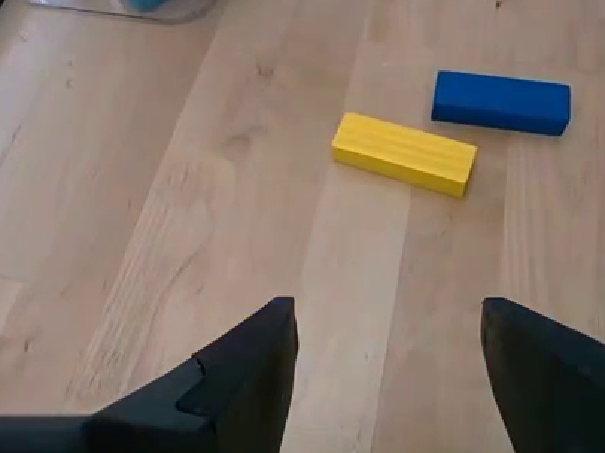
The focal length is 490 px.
Turn this photo 90° to the right: does the dark blue block near column 501, row 103 end up above or below the lone yellow block near column 406, row 152? below
If every pixel's y is replaced by the image height minus y, which side of the dark blue block near column 501, row 103 does the lone yellow block near column 406, row 152 land on, left or right? left
